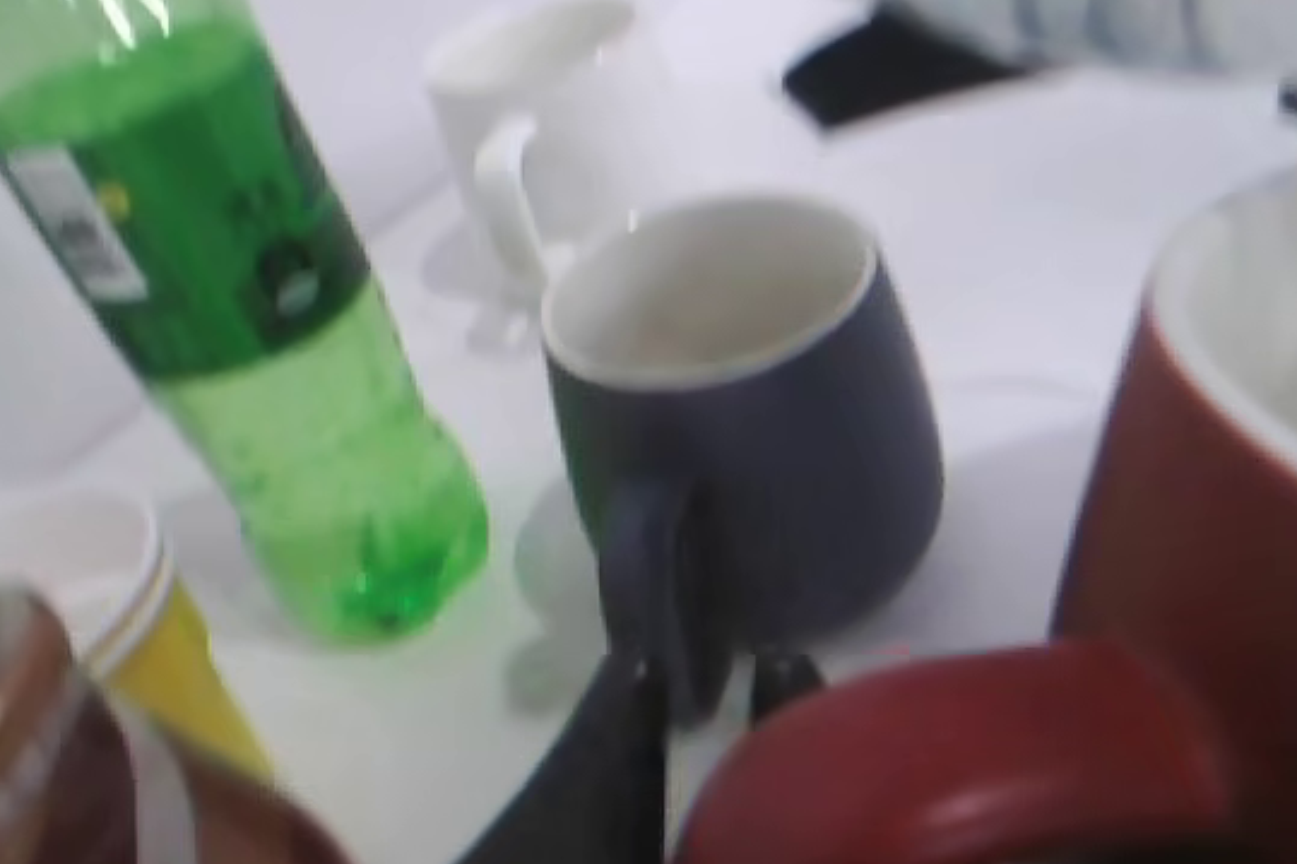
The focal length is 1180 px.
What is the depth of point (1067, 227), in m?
0.397
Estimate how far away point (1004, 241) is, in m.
0.400
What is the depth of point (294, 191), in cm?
25.6
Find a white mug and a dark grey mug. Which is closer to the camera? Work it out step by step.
White mug: at (554, 114), depth ~ 38.9 cm
Dark grey mug: at (739, 427), depth ~ 23.8 cm
Compare the depths: 23.8 < 38.9
Answer: dark grey mug
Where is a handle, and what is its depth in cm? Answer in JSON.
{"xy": [968, 764], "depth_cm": 6.7}
